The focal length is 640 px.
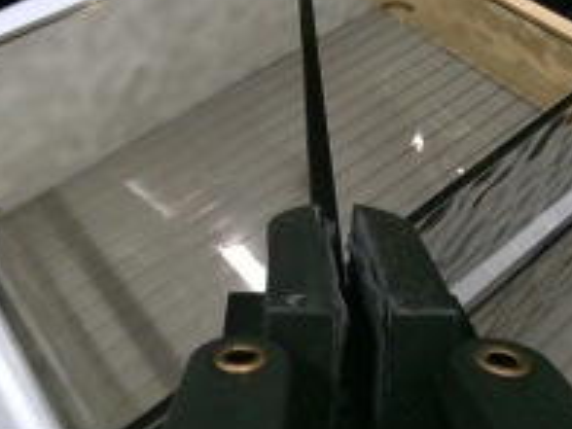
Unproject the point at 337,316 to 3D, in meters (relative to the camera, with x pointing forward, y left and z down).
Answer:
(0.075, -0.006, 0.012)

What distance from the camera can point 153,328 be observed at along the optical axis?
240 mm

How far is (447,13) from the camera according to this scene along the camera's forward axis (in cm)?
33.3

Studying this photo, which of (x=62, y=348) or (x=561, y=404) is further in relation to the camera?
(x=62, y=348)

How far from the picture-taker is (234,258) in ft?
0.84

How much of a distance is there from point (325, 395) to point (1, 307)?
11.5 centimetres

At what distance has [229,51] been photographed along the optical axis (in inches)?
11.99

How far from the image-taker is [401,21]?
34.6 cm

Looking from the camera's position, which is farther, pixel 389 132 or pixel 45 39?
pixel 389 132

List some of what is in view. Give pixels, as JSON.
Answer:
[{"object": "chopstick", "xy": [316, 135]}]

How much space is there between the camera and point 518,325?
0.23m

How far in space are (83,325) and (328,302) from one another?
0.19 meters

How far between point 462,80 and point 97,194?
7.26 inches

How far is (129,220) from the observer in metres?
0.27

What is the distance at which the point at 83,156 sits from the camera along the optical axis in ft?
0.94

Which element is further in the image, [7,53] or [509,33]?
[509,33]

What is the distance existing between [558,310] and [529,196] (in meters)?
0.04

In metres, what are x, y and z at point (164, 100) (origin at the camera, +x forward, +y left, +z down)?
(0.297, 0.057, -0.053)
